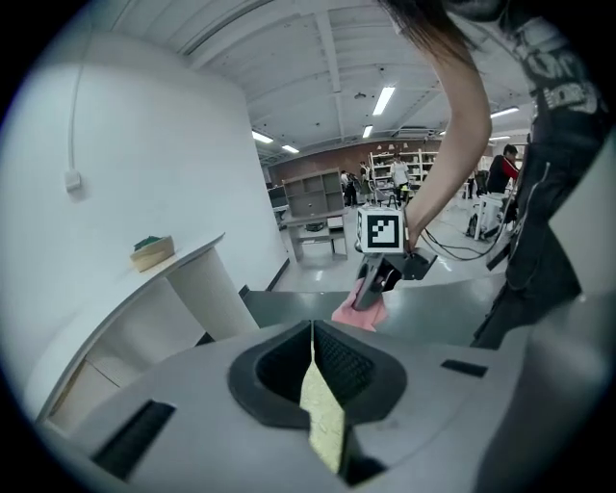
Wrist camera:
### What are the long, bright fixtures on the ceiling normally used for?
Lighting the room

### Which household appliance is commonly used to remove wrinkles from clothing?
An iron

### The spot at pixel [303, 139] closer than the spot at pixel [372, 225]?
no

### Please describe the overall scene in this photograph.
The photograph shows a large indoor workspace with white walls, viewed through a wide-angle lens above a gripper that holds a yellowish item. A person in dark trousers stands close by on the right, holding a device with a black-and-white marker cube and a pink item at its end. Shelving and several other people are visible in the background.

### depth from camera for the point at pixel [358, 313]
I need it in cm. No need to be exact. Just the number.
26

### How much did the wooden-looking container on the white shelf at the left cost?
The price of the container cannot be determined from the photograph.

